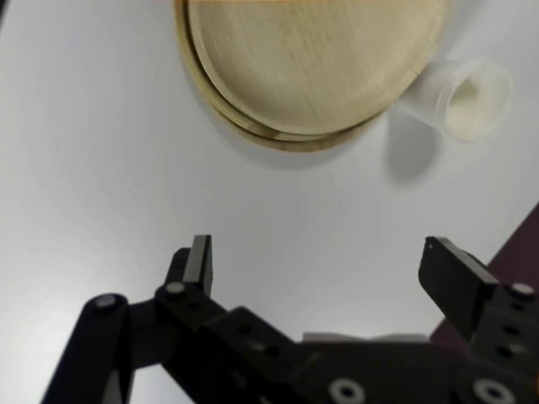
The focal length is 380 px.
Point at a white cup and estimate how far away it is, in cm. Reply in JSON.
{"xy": [457, 97], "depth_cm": 39.5}
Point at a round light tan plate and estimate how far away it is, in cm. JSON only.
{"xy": [310, 62], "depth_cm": 37.2}
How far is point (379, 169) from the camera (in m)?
0.488
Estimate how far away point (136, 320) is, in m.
0.111
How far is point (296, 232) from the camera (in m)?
0.492
